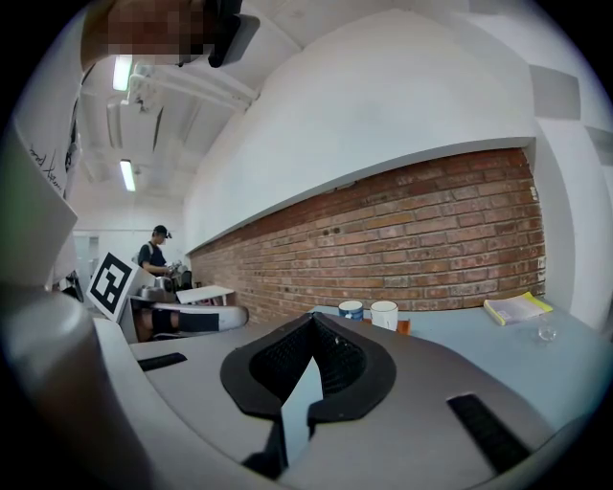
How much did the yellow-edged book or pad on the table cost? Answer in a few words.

Can't tell from the photo.

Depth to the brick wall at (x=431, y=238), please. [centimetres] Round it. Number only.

51

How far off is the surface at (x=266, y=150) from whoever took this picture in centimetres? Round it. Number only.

94

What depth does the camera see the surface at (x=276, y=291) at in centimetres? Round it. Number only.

110

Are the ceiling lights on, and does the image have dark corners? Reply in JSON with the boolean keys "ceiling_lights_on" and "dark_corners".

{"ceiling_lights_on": true, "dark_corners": true}

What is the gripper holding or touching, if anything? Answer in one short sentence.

The gripper doesn't appear to be holding any object.

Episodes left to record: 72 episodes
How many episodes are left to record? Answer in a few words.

72 episodes

